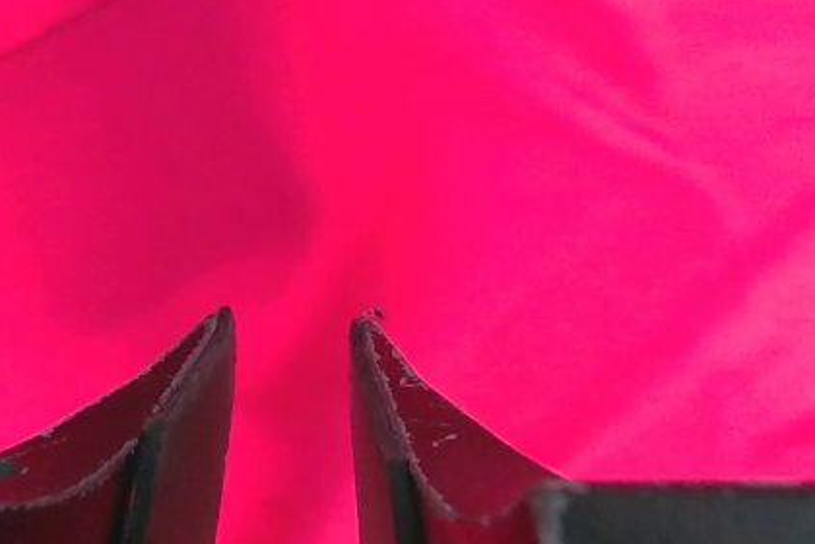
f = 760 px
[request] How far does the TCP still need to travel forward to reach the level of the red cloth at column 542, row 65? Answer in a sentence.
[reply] Moving straight along its axis, the tool tip reaches the level of the red cloth at column 542, row 65 after 6.7 cm.
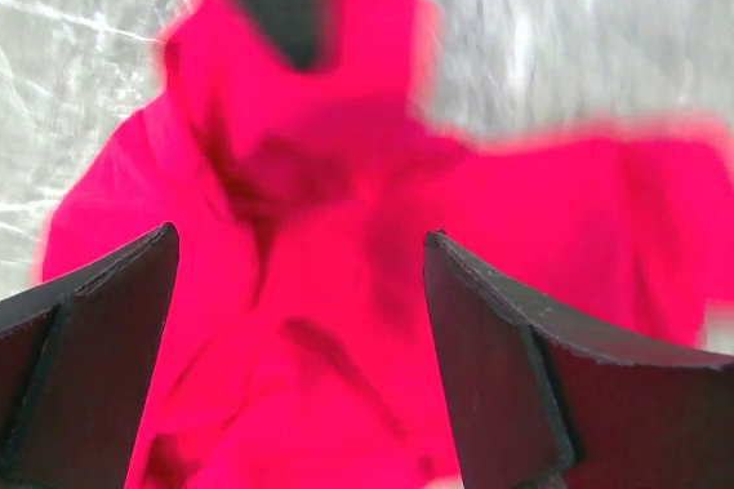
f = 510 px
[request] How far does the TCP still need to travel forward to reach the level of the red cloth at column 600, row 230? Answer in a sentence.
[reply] Moving straight along its axis, the tool tip reaches the level of the red cloth at column 600, row 230 after 7.5 cm.
